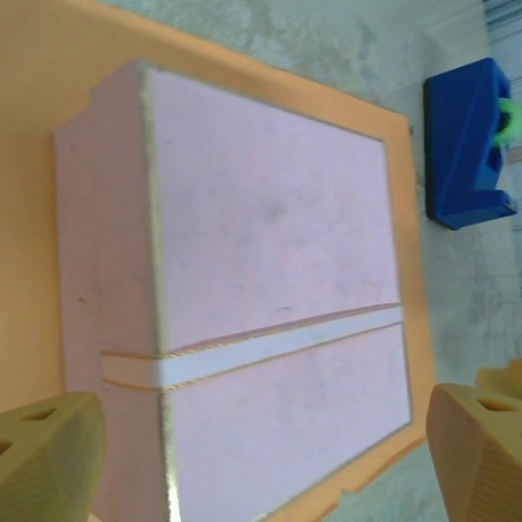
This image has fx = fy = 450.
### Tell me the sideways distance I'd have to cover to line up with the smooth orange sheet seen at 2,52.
left: 99 millimeters

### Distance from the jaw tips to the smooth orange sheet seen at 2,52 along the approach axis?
115 millimeters

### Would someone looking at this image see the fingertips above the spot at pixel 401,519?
yes

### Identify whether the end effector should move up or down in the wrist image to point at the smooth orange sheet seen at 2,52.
up

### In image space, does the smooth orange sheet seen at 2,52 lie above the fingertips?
yes

